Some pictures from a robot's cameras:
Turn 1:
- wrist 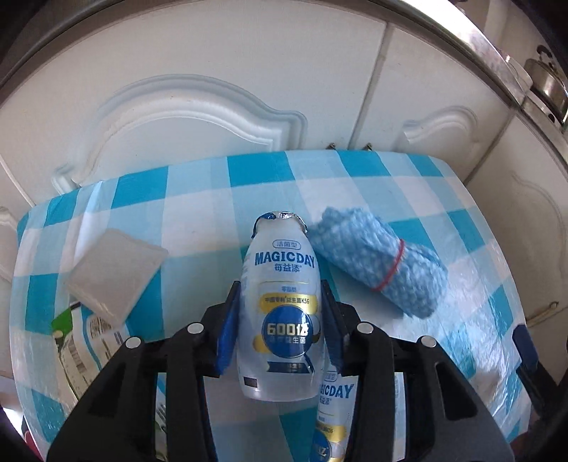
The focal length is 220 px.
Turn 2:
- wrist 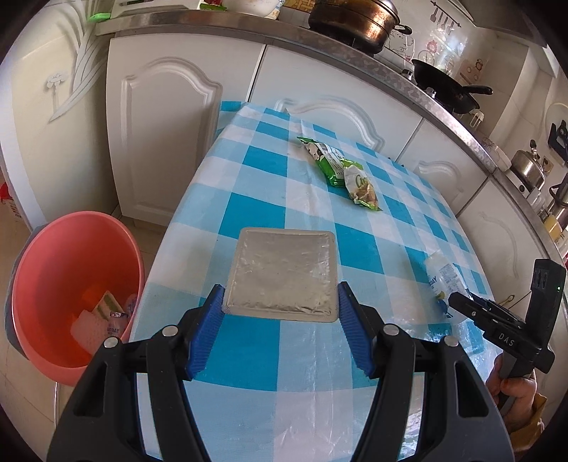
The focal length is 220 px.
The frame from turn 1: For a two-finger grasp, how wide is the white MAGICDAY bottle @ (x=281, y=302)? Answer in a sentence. The width across the white MAGICDAY bottle @ (x=281, y=302) works out to 3.8 cm.
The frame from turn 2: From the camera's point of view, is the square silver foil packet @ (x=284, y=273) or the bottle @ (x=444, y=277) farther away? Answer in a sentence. Comparing the square silver foil packet @ (x=284, y=273) and the bottle @ (x=444, y=277), the more distant object is the bottle.
